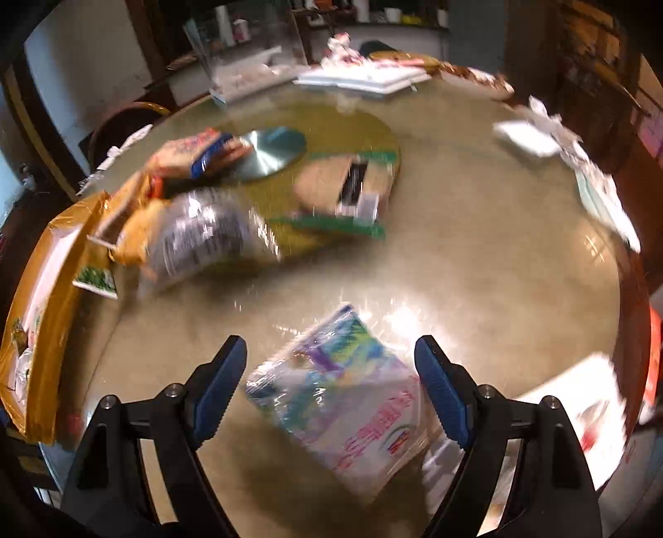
Between the surface at (141, 230) and the surface at (499, 183), what's the distance? Reply in plain English.
Answer:
Roughly 35.7 cm in a straight line.
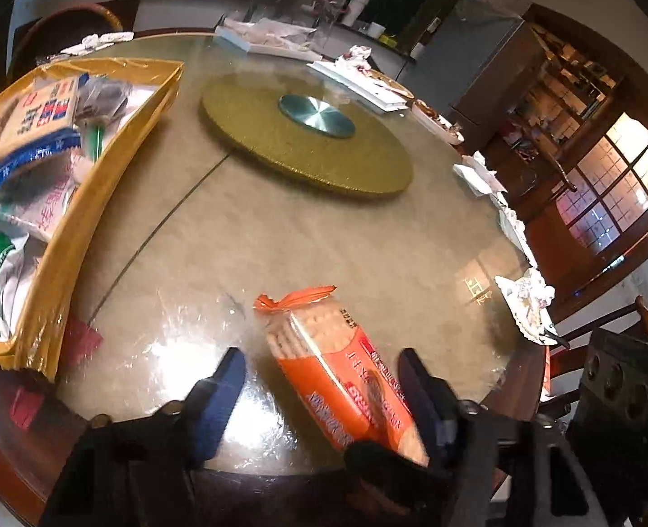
Between the surface at (424, 253) and the surface at (498, 343), what's the distance? Reply in plain English.
Answer:
Roughly 15.2 cm in a straight line.
